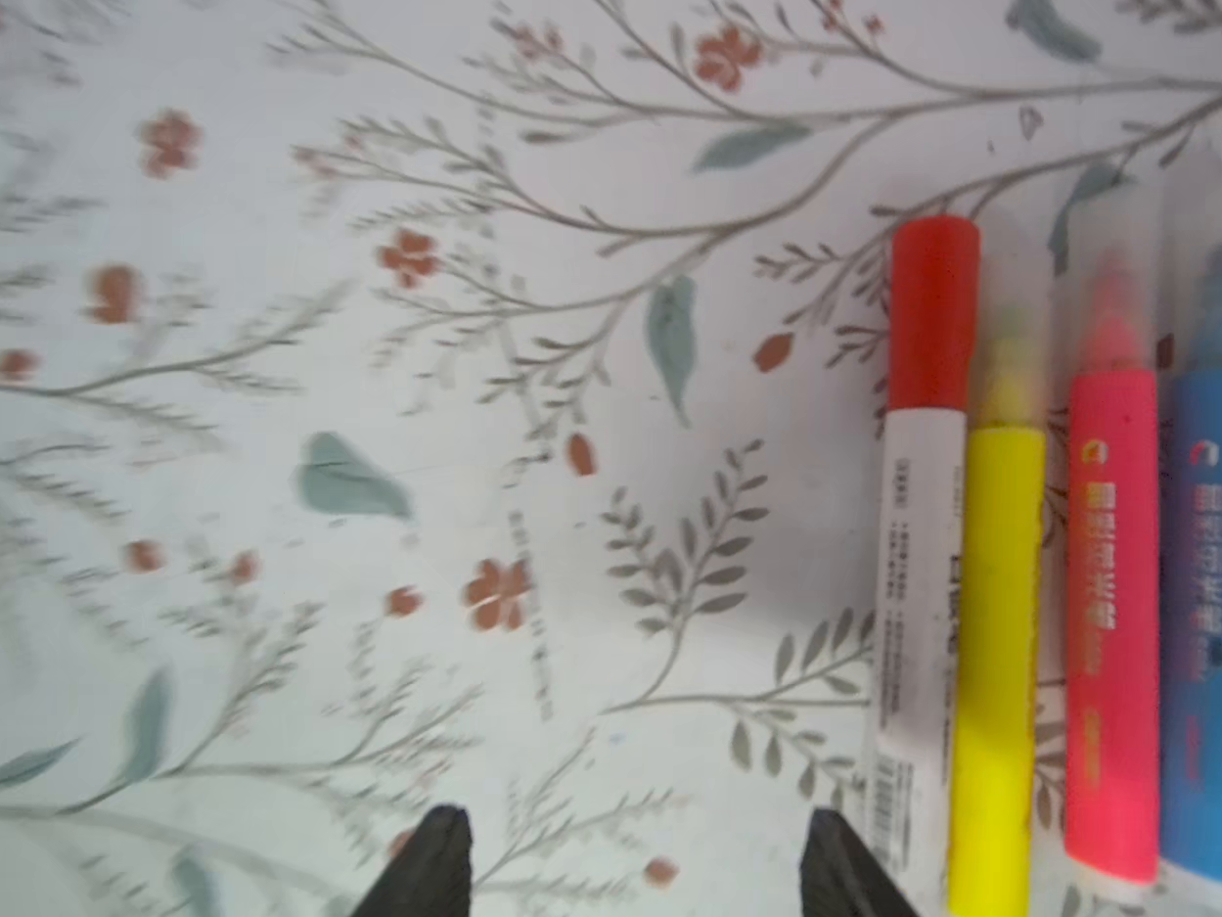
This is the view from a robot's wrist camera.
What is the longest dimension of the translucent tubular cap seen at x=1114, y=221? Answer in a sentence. The estimate for the length of the translucent tubular cap seen at x=1114, y=221 is 1.5 inches.
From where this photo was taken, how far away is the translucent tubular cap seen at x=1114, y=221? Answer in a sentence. Measured from the camera, the translucent tubular cap seen at x=1114, y=221 is 5.4 inches away.
